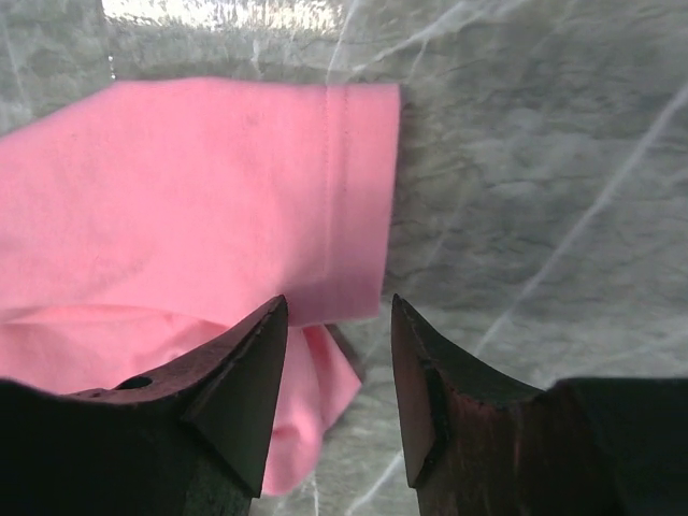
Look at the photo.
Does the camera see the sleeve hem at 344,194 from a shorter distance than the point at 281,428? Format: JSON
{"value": true}
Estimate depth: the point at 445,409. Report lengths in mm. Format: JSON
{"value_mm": 61}
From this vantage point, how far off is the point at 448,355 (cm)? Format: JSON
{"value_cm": 9.3}
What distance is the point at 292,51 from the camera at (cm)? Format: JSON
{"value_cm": 13.8}
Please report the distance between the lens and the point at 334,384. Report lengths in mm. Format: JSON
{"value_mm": 187}
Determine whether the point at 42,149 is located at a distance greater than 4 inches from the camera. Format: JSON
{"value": true}
